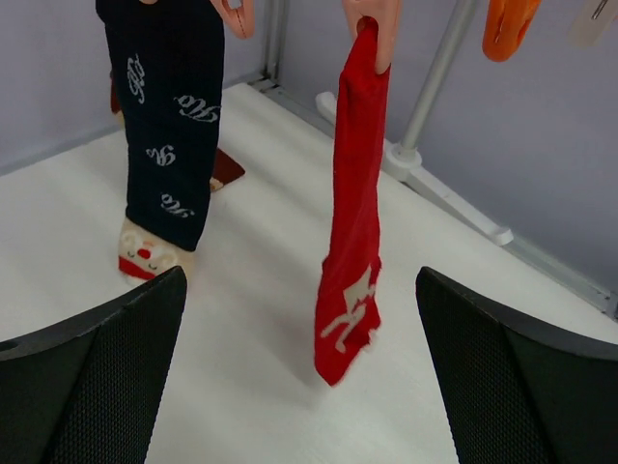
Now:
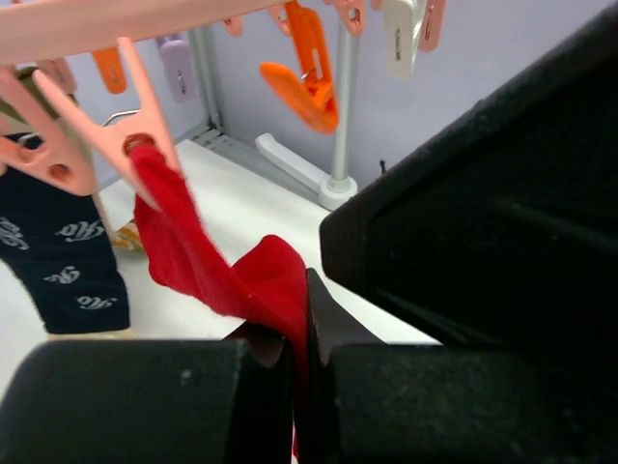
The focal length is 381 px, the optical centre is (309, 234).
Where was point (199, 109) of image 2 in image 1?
[257, 56]
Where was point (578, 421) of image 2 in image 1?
on the gripper
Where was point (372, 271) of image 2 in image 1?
moved
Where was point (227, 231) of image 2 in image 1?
[291, 179]
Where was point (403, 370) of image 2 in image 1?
on the gripper
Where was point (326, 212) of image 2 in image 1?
[390, 177]
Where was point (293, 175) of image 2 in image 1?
hidden
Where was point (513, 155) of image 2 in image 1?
moved
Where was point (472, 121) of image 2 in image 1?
moved
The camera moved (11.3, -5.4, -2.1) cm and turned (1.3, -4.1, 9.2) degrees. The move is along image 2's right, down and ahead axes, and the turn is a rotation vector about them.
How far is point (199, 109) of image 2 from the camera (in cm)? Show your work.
Match in image 1: (257, 56)
Lens distortion: small
With the camera's turn undone = (257, 56) rotated by (-1.3, 4.1, -9.2) degrees = (258, 76)
Parallax in x = 258 - 199 = 59 px
Pixels from centre = 258 - 309 = -51 px
Depth = (focal length · move right - pixels from centre · move ahead) / parallax = (381 · 11.3 - (-51) · (-2.1)) / 59 = (4305.3 - 107.1) / 59 = 4198.2 / 59 = 71.2 cm
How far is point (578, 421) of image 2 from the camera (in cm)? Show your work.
Match in image 1: it moves with the camera, so can't triangulate
Estimated depth ≈ 3.1 cm
